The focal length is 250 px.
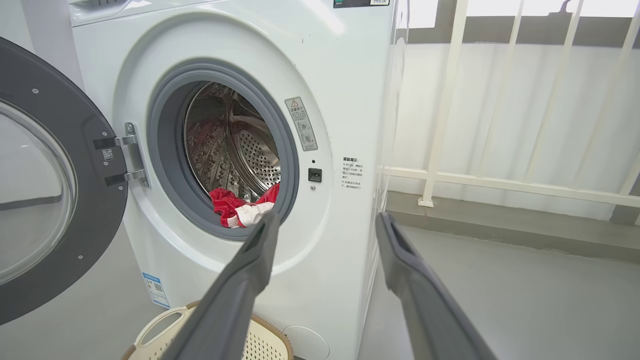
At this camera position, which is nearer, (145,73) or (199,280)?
(145,73)

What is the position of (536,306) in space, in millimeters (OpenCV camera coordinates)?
(659, 387, 700)

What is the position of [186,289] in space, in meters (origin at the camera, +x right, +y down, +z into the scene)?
(-0.321, 0.275, 0.592)

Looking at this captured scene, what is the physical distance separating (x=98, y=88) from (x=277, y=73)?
0.40 m

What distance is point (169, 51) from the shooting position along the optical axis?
40.4 cm

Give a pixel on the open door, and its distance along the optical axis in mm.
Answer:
[45, 189], 386 mm

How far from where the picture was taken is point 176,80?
417mm

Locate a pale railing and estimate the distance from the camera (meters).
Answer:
(500, 183), 1.033 meters

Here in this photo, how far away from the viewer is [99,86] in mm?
468

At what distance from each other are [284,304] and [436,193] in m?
1.03

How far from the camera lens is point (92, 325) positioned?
2.076 ft

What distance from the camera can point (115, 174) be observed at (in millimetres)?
476

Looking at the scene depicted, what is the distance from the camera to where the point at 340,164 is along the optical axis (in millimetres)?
354

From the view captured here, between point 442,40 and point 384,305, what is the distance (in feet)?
3.32

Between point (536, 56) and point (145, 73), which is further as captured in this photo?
point (536, 56)

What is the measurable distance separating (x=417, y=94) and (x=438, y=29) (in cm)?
25.8

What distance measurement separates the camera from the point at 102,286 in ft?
2.54

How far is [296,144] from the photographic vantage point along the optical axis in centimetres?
38.8

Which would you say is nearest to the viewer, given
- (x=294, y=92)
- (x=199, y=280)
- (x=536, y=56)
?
(x=294, y=92)
